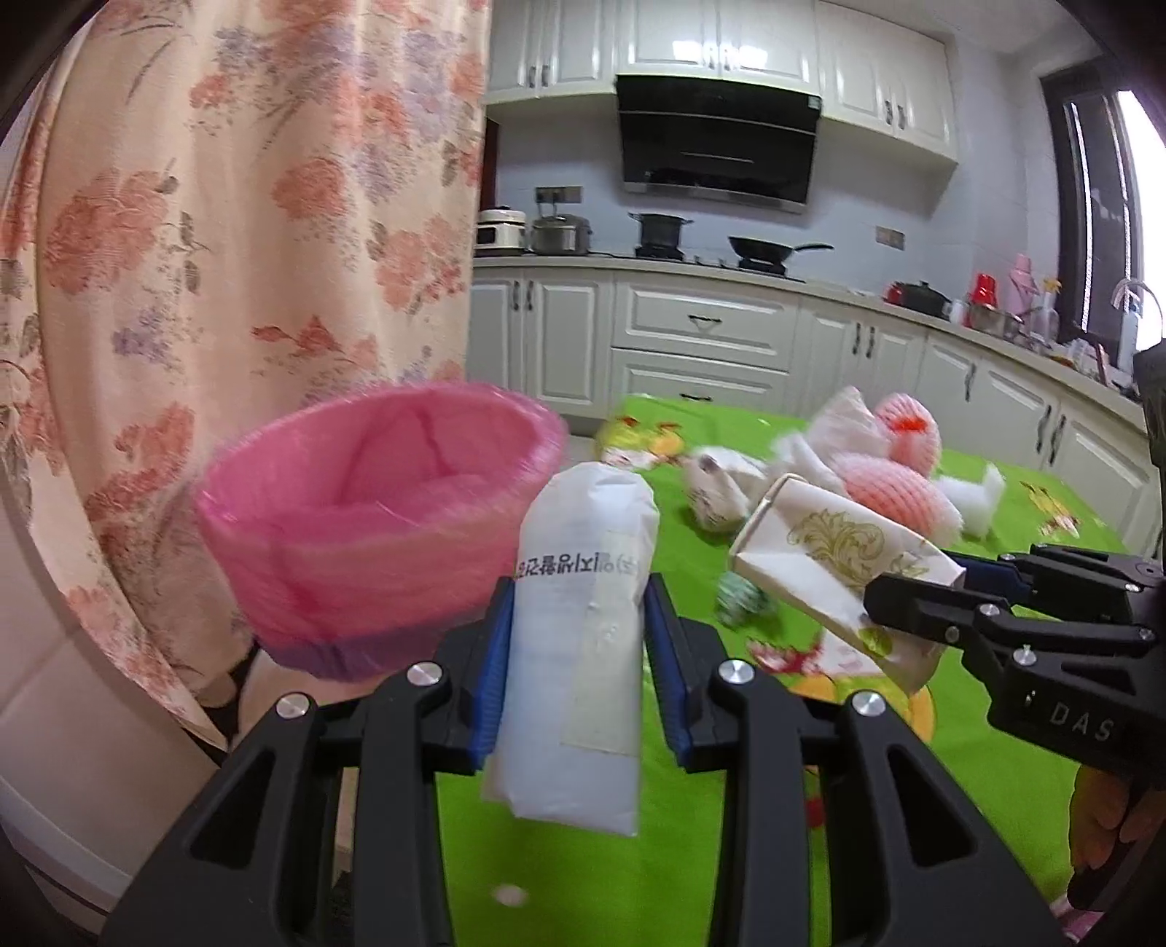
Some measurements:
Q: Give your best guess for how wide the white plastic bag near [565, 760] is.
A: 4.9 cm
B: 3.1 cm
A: B: 3.1 cm
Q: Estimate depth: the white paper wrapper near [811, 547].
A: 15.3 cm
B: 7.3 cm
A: A: 15.3 cm
